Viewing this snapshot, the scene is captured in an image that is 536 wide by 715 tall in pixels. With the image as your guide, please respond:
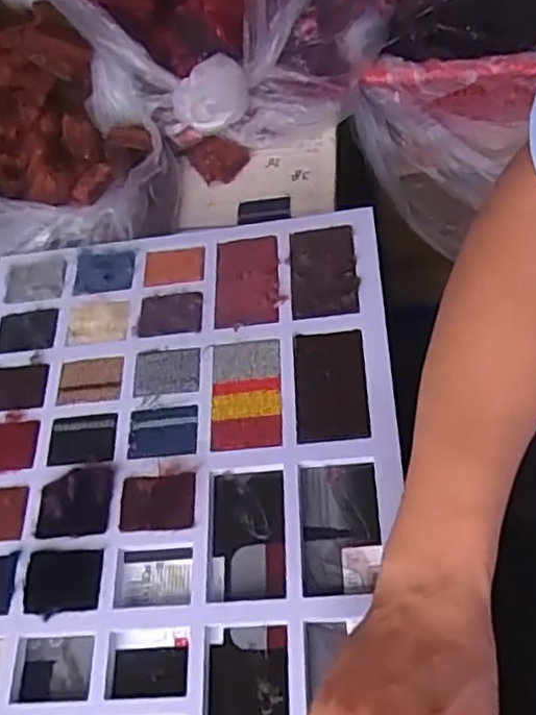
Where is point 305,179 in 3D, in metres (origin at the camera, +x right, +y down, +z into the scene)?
(0.038, -0.183, 0.691)

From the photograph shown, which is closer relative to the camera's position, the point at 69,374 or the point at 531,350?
the point at 531,350

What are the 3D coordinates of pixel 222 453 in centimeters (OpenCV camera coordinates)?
(-3.3, 7.0, 51.9)

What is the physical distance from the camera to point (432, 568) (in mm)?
367

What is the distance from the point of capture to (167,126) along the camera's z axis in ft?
2.266

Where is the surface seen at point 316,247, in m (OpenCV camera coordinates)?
(0.042, -0.095, 0.584)

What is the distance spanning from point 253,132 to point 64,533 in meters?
0.419

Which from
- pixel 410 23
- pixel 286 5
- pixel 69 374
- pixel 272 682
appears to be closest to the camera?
pixel 272 682

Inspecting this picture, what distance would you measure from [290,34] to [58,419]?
446 millimetres

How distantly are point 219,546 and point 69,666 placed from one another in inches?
4.89

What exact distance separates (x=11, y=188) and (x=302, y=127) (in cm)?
29.7

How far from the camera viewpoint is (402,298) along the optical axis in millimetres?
1121

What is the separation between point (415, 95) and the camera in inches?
29.72

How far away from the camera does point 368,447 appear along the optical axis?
508mm

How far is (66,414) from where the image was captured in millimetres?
561

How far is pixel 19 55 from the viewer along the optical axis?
26.51 inches

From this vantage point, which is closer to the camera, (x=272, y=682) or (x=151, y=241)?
(x=272, y=682)

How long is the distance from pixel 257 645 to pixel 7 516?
209 mm

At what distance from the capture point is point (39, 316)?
606mm

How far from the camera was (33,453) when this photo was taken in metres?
0.555

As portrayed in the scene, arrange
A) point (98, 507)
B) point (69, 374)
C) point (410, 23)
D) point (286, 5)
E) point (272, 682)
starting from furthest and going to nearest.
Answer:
point (410, 23), point (286, 5), point (69, 374), point (98, 507), point (272, 682)

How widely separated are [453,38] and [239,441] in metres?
0.545

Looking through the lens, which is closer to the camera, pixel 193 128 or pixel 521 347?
pixel 521 347
